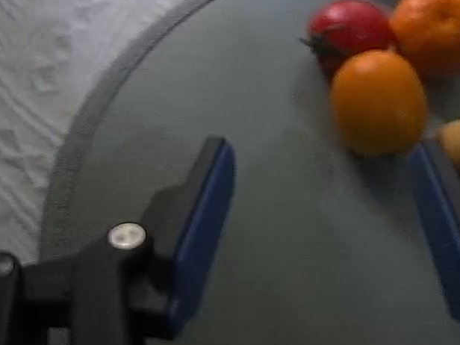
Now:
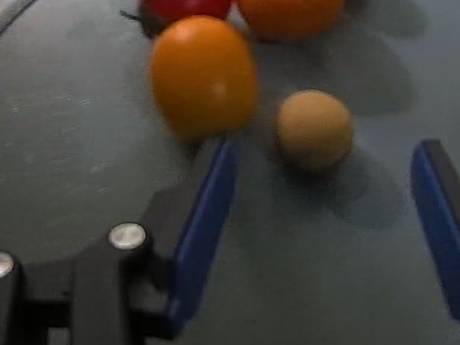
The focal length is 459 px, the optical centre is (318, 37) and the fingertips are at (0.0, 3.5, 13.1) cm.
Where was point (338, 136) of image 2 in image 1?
out of view
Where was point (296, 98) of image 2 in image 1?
[452, 125]
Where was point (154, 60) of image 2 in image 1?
[338, 86]
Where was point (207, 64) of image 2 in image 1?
[391, 93]
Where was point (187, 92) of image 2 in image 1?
[372, 117]
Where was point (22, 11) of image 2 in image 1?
[176, 24]
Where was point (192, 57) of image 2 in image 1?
[376, 86]
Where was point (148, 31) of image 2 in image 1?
[320, 58]
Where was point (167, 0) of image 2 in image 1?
[346, 33]
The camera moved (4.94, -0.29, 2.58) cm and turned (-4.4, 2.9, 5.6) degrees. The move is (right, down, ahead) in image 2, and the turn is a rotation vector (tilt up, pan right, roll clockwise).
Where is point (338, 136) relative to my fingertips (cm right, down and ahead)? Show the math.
Same point in image 1: out of view, so can't triangulate
Depth ≈ 13.0 cm
Right of the camera = (x - centre x) * depth / focal length = (338 - 318) * 13.0 / 459 = 0.6 cm
Down from the camera = (y - centre y) * depth / focal length = (136 - 37) * 13.0 / 459 = 2.8 cm
Offset = (right, down, depth) - fingertips = (0.6, 2.8, 13.0) - (0.0, 3.5, 13.1) = (0.6, -0.7, -0.1) cm
Between the fingers? yes
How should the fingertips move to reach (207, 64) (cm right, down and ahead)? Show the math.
Same point in image 1: (391, 93)
Lens distortion: small
Corrected for the turn = (391, 93) rotated by (4.4, -2.9, -5.6) degrees = (370, 51)
Parallax in x = 370 - 207 = 163 px
Pixels from centre = 370 - 318 = 52 px
Depth = (focal length * move right - pixels from centre * move ahead) / parallax = (459 * 4.94 - 52 * 2.58) / 163 = (2267.46 - 134.16) / 163 = 2133.3 / 163 = 13.1 cm
Right of the camera = (x - centre x) * depth / focal length = (207 - 318) * 13.1 / 459 = -3.2 cm
Down from the camera = (y - centre y) * depth / focal length = (64 - 37) * 13.1 / 459 = 0.8 cm
Offset = (right, down, depth) - fingertips = (-3.2, 0.8, 13.1) - (0.0, 3.5, 13.1) = (-3.2, -2.7, 0.0) cm
Between the fingers? no
